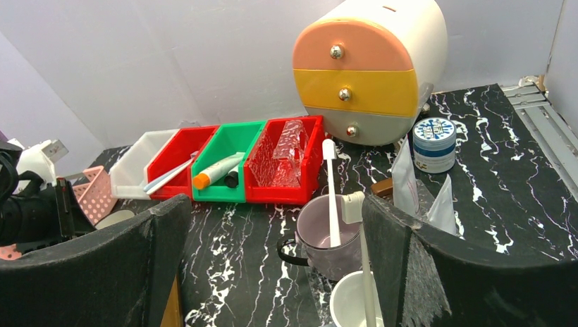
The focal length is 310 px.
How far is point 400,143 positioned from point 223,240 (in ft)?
1.181

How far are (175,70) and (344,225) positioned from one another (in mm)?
601

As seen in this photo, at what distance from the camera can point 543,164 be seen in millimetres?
452

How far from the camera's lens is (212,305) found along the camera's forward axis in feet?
1.472

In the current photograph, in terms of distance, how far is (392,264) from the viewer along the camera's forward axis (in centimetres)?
10.6

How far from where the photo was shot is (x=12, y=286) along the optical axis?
53mm

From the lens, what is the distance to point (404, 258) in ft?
0.312

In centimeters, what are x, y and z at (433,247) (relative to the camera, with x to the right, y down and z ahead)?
(3.8, 2.2, 8.0)

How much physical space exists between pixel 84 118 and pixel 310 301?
0.889 m

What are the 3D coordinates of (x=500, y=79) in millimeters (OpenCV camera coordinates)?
(448, -176, 638)

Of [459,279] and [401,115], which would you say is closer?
[459,279]

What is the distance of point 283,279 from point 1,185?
0.355 meters

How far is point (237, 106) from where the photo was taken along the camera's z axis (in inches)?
31.85

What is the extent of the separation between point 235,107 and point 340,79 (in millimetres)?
379

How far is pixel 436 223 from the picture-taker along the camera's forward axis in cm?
25.1

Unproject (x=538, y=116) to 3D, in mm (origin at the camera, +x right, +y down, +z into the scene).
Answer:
(455, -86, 549)

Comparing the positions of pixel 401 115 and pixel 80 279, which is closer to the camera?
pixel 80 279

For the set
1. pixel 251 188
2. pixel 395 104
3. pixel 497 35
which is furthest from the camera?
pixel 497 35

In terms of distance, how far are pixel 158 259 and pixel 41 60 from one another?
97.9 centimetres

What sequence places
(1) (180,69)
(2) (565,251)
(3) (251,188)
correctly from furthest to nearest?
(1) (180,69), (3) (251,188), (2) (565,251)

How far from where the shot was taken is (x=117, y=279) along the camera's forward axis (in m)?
0.085

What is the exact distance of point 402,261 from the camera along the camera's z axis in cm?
9.8

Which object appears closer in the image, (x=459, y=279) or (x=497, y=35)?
(x=459, y=279)
